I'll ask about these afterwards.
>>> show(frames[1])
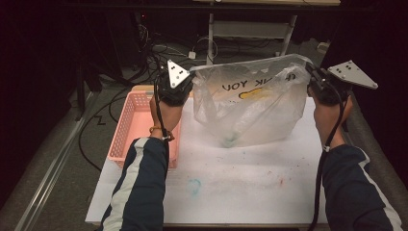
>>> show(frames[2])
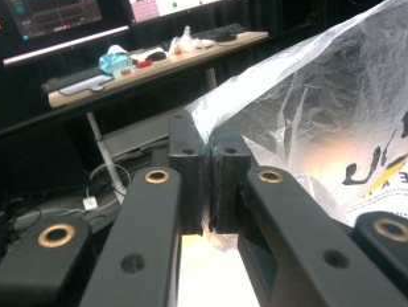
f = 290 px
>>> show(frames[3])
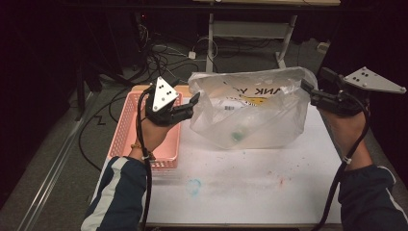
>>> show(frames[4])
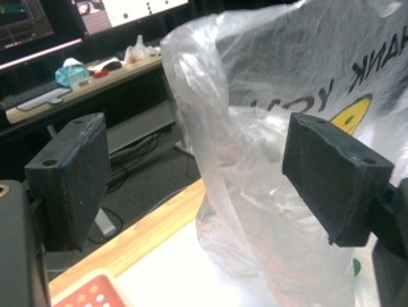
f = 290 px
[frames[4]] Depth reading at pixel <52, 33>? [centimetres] The distance from the camera to pixel <52, 33> is 131.8 centimetres.
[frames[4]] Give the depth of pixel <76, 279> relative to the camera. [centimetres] From the lens, pixel <76, 279> is about 41.9 centimetres away.
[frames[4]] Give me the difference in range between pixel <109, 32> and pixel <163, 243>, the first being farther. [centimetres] The extra depth of pixel <109, 32> over pixel <163, 243> is 103.1 centimetres.
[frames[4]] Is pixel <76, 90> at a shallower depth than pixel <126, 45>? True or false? True
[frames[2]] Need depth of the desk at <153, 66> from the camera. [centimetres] The depth of the desk at <153, 66> is 117.5 centimetres.
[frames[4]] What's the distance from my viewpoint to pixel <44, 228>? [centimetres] The depth of pixel <44, 228> is 7.5 centimetres.
